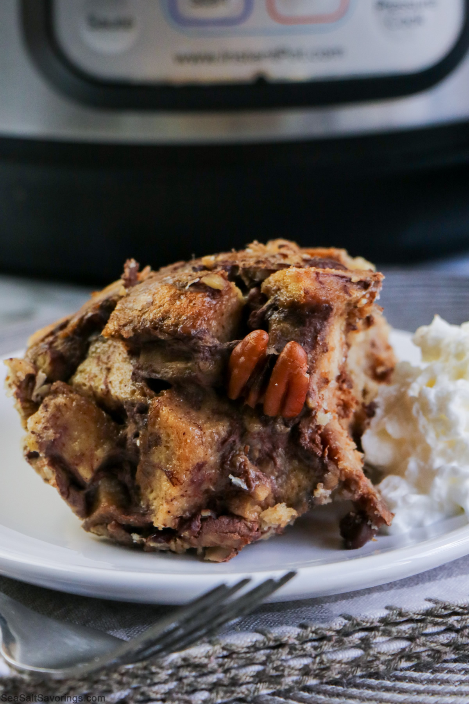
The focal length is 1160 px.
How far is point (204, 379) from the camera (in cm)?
29.2
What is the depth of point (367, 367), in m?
0.35
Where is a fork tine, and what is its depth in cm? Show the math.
Location: (216, 618)
Opposite edges: (138, 659), (294, 573)
Apparent size = √((294 − 138)² + (659 − 573)²) = 178 px
Actual size ≈ 3.9 cm
Distance = focal length × actual size ÷ apparent size = 1160 × 3.9 ÷ 178 = 25.4 cm
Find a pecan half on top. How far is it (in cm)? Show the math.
Location: (279, 380)
Opposite edges: (234, 348), (304, 401)
Apparent size = √((304 − 234)² + (401 − 348)²) = 88 px
Actual size ≈ 2.2 cm
Distance = focal length × actual size ÷ apparent size = 1160 × 2.2 ÷ 88 = 29.0 cm
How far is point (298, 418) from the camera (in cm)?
29.3
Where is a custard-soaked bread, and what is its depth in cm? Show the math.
Location: (212, 397)
Opposite edges: (26, 448), (389, 350)
Apparent size = √((389 − 26)² + (448 − 350)²) = 376 px
Actual size ≈ 9.6 cm
Distance = focal length × actual size ÷ apparent size = 1160 × 9.6 ÷ 376 = 29.6 cm
